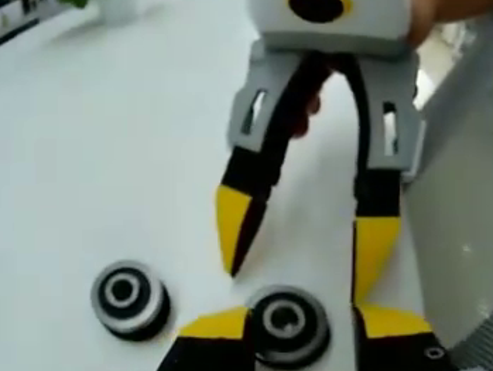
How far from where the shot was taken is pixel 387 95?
0.417 ft

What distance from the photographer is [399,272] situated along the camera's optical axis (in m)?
0.16

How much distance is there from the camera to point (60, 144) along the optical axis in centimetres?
26.9

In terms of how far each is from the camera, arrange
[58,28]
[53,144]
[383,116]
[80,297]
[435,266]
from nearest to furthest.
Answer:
[383,116], [80,297], [435,266], [53,144], [58,28]

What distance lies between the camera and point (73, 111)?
1.037ft

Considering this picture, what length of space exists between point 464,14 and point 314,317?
0.25m

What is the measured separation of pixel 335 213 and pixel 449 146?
127 millimetres

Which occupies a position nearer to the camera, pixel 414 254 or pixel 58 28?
pixel 414 254

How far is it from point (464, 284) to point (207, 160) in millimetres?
220

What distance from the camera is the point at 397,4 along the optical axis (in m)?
0.09

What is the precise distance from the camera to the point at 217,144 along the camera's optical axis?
259 mm

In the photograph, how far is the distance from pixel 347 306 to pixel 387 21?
0.476 feet

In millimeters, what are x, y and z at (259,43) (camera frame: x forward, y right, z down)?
(158, 5, -80)

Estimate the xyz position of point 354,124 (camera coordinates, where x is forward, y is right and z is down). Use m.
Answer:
(0.280, 0.107, -0.061)

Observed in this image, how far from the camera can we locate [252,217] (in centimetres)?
15.8

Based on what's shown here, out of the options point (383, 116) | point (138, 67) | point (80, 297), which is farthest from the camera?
point (138, 67)

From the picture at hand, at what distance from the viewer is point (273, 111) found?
0.499 feet

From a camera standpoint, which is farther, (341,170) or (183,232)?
(341,170)

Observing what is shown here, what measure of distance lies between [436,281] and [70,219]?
279 millimetres

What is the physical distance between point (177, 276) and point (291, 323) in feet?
0.24

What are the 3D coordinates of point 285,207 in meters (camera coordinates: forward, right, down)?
(0.205, 0.027, 0.015)

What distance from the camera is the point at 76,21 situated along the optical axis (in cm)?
74.8

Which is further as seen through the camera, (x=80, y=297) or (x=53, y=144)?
(x=53, y=144)
